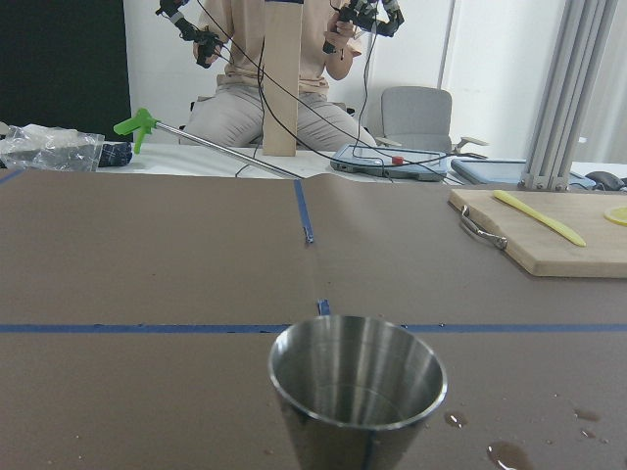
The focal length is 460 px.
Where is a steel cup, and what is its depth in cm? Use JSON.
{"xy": [358, 382], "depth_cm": 14.7}
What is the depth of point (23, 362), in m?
0.286
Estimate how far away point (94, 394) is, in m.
0.266
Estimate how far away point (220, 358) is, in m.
0.303
